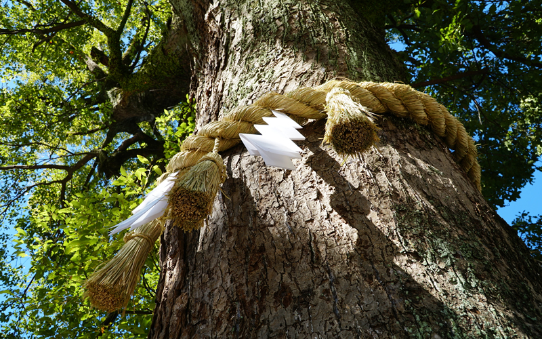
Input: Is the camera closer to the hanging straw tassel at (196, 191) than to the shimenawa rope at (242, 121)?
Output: Yes
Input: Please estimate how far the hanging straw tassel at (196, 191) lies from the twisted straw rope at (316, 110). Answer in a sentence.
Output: The hanging straw tassel at (196, 191) and the twisted straw rope at (316, 110) sit about 0.70 metres from each other.
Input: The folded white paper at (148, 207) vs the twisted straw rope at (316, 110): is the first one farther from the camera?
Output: No
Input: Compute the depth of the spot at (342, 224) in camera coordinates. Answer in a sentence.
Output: Relative to the camera, the spot at (342, 224) sits at a depth of 1.55 metres.
